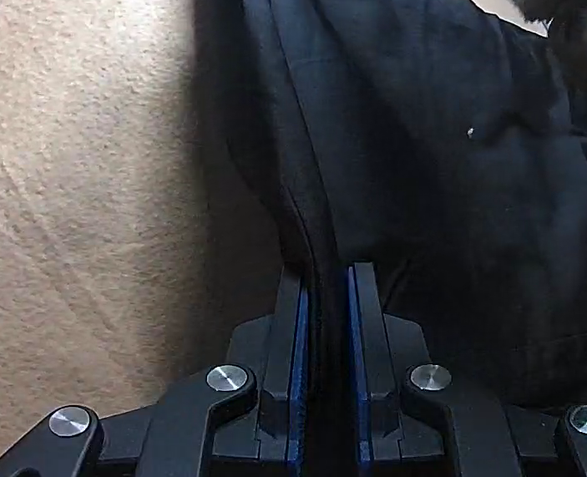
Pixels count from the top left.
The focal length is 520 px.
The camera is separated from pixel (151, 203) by 6 in.
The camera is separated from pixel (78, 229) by 5 in.
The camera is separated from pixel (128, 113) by 6 in.
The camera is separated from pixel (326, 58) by 7 in.
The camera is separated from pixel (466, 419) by 3 in.
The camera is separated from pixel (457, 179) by 7 in.
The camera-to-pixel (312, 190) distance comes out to 6 in.
